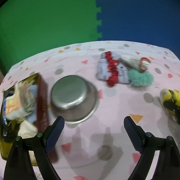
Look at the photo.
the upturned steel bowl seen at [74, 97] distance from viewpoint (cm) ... 17
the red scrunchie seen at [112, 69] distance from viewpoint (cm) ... 23
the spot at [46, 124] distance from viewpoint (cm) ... 16
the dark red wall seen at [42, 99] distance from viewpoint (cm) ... 19
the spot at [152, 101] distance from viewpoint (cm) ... 18
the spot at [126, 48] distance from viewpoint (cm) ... 34
